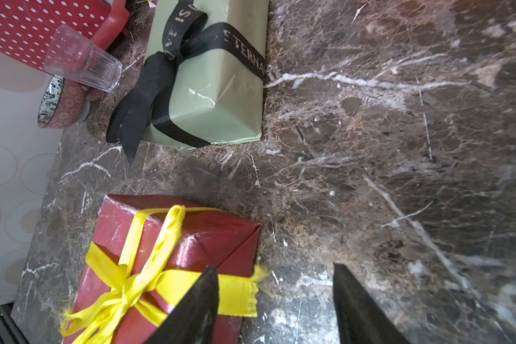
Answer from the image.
(1) From the camera's view, to catch the yellow ribbon at pixel (99, 318) before it topples sideways into the black ribbon at pixel (187, 41), put the support on its right or left side?
(A) right
(B) left
Solution: (A) right
(2) If this photo were printed on thin paper and held up to a light, would the black ribbon at pixel (187, 41) look to the left or right of the yellow ribbon at pixel (99, 318) when seen from the back?
(A) left
(B) right
Solution: (A) left
